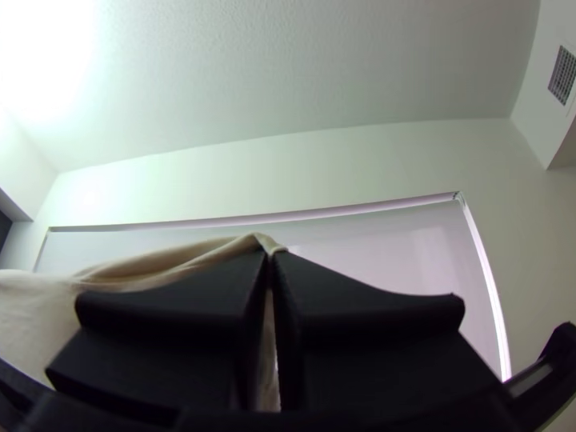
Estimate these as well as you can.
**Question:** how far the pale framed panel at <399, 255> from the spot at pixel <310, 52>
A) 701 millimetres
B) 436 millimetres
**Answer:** A)

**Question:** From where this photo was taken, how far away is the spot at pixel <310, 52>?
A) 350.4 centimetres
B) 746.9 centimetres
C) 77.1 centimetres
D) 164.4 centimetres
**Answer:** C)

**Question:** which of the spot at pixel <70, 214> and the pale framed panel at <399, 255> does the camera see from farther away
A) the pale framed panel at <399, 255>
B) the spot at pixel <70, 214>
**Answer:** B)

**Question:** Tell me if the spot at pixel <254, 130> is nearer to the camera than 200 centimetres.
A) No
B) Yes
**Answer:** B)

